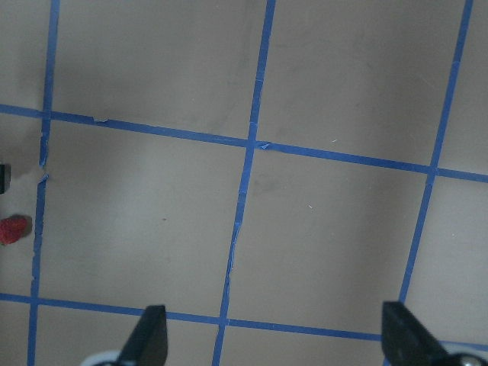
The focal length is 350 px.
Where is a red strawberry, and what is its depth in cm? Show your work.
Position in the image: (12, 228)
Edges: (13, 217), (13, 242)
Size in pixels = 242 - 217 = 25 px
Physical size ≈ 2.9 cm
Depth = focal length × physical size / size in pixels = 350 × 2.9 / 25 = 40.6 cm
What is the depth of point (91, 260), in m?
0.448
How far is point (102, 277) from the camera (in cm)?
45.3
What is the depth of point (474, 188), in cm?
46.2
